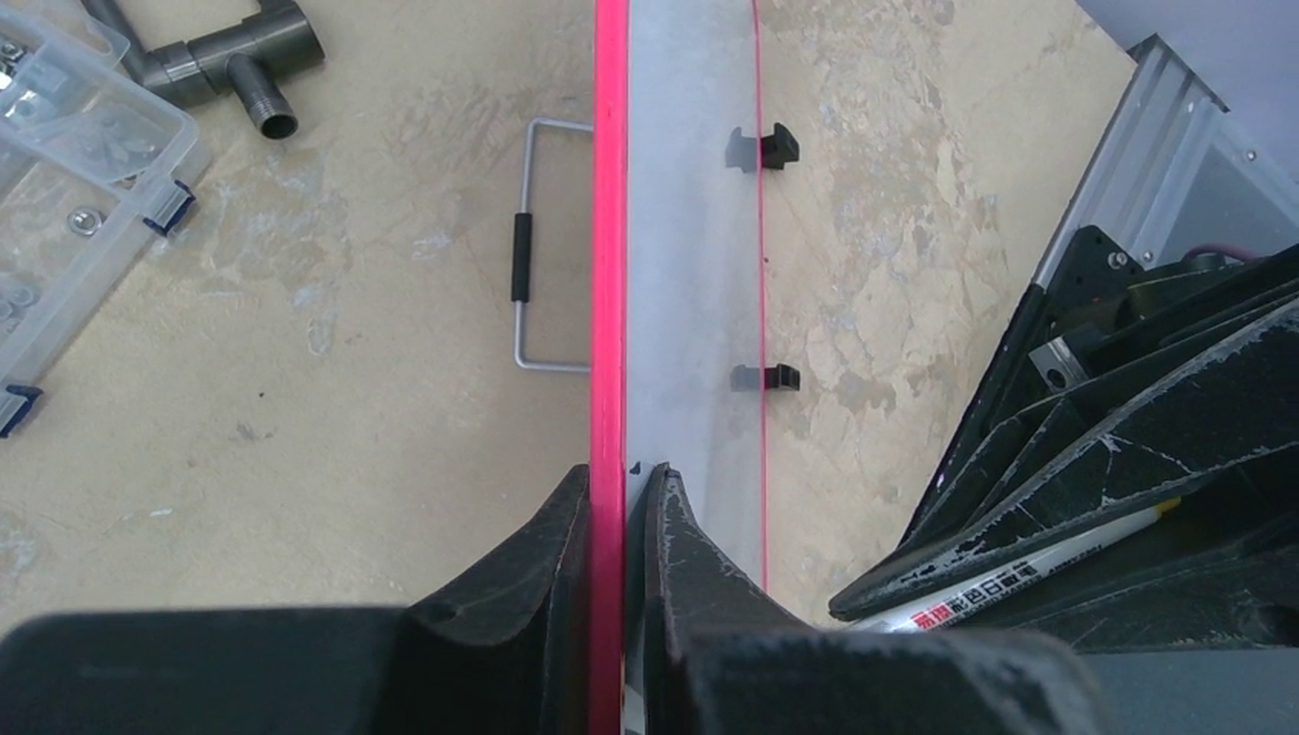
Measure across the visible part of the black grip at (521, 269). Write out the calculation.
True span ~ 5.2 cm
Edge pixels: (520, 301), (523, 213)
Span in the image = sqrt((523 - 520)**2 + (301 - 213)**2) = 88 px
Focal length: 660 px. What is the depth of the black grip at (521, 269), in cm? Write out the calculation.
Depth = focal length * true span / span in the image = 660 * 5.2 / 88 = 39.0 cm
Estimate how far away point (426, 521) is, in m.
0.36
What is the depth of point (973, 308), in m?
0.48
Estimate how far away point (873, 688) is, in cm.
3.3
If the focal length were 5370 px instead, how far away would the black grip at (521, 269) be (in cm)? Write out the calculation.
Depth = focal length * true span / span in the image = 5370 * 5.2 / 88 = 317.3 cm
